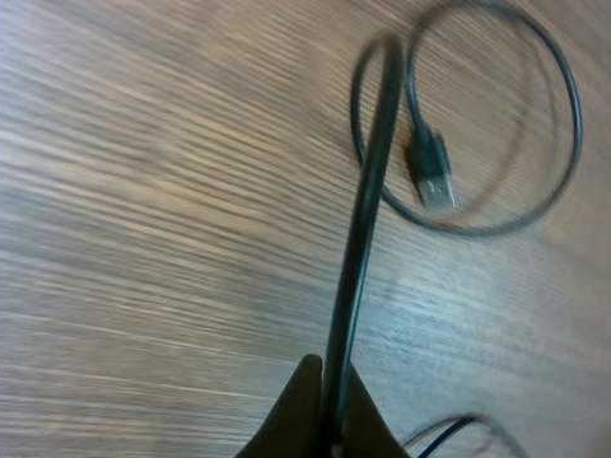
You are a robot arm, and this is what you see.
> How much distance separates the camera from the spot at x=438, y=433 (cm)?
19.2 centimetres
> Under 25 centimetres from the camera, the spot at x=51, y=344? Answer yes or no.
Yes
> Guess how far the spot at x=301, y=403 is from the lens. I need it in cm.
6.9 centimetres
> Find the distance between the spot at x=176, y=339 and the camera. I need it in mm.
140 millimetres
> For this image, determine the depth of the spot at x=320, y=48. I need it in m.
0.147 metres
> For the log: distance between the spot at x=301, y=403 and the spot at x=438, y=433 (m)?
0.155 metres
